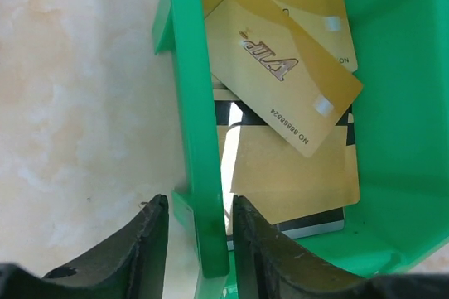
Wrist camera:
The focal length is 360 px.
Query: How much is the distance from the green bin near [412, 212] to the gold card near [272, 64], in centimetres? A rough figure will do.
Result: 10
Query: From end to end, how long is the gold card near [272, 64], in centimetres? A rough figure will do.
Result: 8
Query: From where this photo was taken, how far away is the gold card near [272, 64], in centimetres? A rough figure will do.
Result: 18
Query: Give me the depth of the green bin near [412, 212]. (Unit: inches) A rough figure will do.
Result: 7
